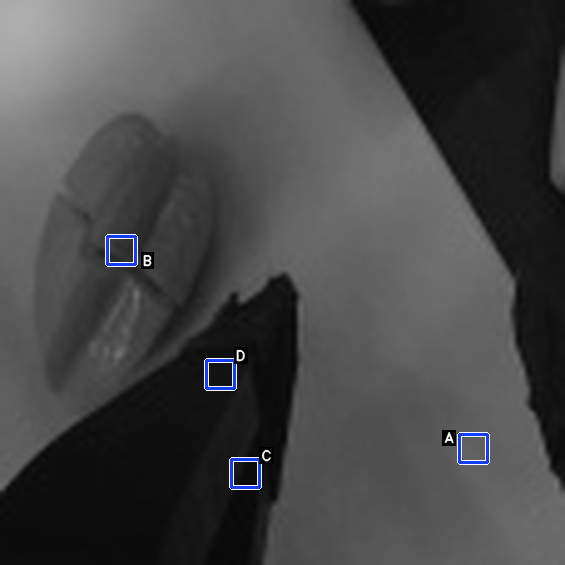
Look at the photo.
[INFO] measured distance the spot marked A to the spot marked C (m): 0.147
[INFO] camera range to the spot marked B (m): 0.241
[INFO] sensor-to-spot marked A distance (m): 0.249
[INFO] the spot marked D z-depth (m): 0.108
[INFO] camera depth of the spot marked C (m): 0.120
